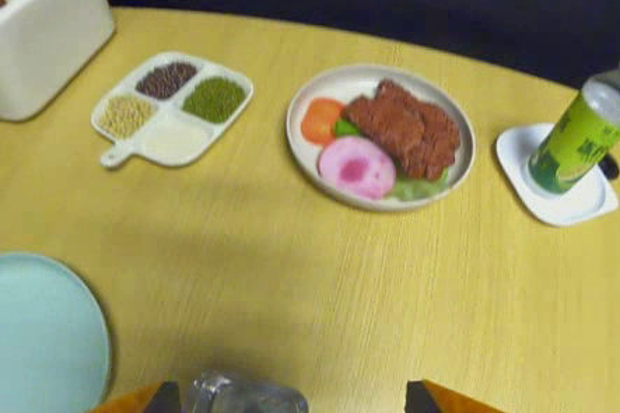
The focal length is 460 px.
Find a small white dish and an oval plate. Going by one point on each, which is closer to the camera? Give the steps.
Small white dish: pixel (587, 202), depth ≈ 42.4 cm
Oval plate: pixel (343, 83), depth ≈ 51.1 cm
Compare the depths: 42.4 < 51.1
Closer: small white dish
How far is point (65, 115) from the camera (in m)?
0.505
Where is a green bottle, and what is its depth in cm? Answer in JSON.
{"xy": [599, 118], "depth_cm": 31.1}
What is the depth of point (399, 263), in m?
0.400
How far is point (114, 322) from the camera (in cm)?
36.6
